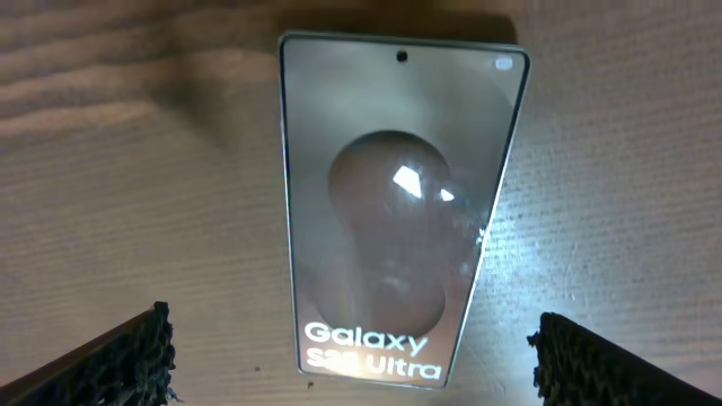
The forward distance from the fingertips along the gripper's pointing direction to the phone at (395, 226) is 5.4 centimetres.
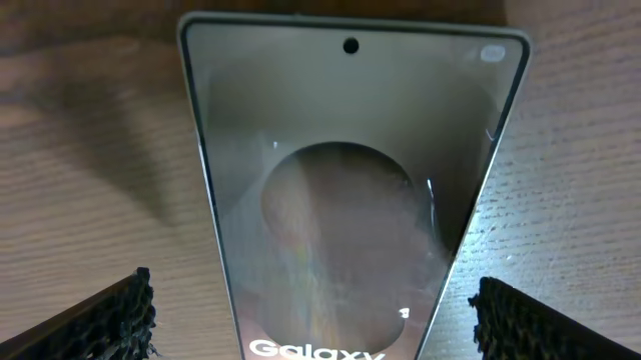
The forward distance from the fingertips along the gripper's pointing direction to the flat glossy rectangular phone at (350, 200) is 1.3 centimetres.
